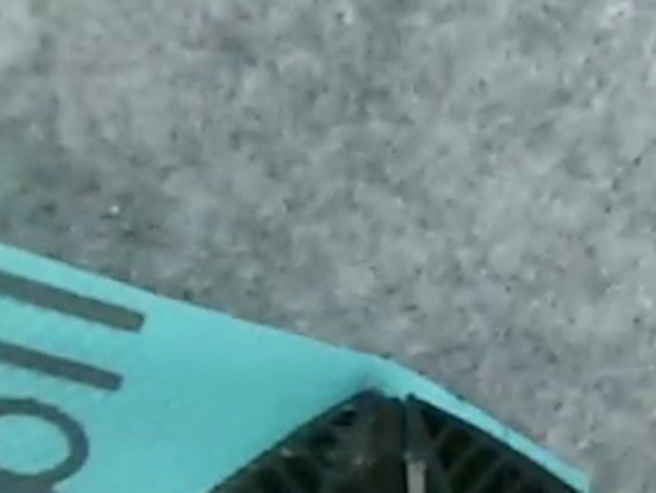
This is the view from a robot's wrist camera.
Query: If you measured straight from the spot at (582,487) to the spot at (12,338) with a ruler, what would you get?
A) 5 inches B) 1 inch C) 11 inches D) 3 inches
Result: D) 3 inches
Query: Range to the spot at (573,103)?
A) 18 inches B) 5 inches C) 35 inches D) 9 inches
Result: B) 5 inches
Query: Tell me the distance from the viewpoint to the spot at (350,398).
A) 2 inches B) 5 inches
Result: B) 5 inches
